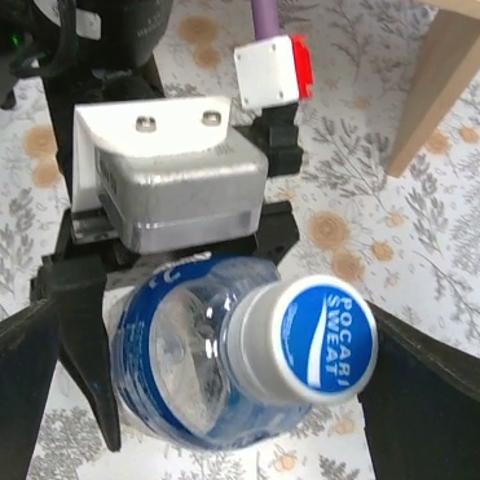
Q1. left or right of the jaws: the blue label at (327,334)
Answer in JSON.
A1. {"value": "right"}

